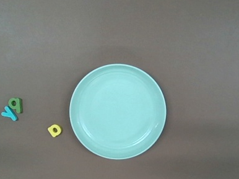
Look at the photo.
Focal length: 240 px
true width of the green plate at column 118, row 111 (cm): 20
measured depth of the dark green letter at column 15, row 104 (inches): 20
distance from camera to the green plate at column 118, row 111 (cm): 51
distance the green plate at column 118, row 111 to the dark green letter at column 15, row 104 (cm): 22
